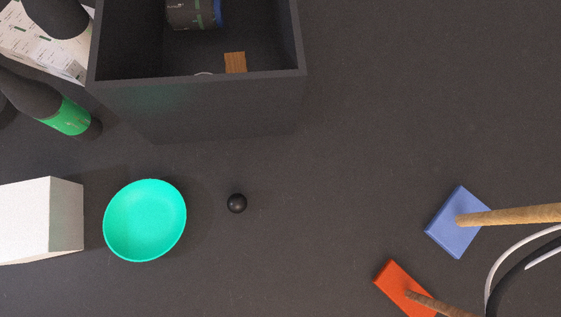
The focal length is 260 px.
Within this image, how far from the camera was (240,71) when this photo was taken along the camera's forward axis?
570 mm

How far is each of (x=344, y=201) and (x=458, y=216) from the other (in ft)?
0.732

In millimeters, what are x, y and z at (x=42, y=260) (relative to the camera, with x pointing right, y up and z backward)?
(-441, -190, -481)

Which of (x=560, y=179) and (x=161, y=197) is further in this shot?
(x=560, y=179)

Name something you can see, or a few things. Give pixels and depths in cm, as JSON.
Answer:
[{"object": "jar", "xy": [194, 14], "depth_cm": 58.4}, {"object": "block", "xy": [235, 62], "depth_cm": 57.7}, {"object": "box", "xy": [40, 219], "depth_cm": 42.3}, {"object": "bowl", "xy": [144, 220], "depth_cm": 50.5}]

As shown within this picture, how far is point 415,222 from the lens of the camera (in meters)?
0.530

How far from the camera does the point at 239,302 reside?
1.556ft

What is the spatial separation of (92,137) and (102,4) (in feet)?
0.897

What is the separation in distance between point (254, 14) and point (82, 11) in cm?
36.9

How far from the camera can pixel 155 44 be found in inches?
22.81

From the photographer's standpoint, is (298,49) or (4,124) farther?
(4,124)

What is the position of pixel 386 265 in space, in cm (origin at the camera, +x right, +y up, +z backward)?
(20.1, -20.4, -49.1)

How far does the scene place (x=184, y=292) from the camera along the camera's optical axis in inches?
18.71

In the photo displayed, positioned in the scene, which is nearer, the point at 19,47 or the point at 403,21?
the point at 19,47

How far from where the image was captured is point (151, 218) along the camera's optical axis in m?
0.507

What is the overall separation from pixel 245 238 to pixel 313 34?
1.701ft

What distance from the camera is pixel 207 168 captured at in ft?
1.787

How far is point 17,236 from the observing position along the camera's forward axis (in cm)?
41.4
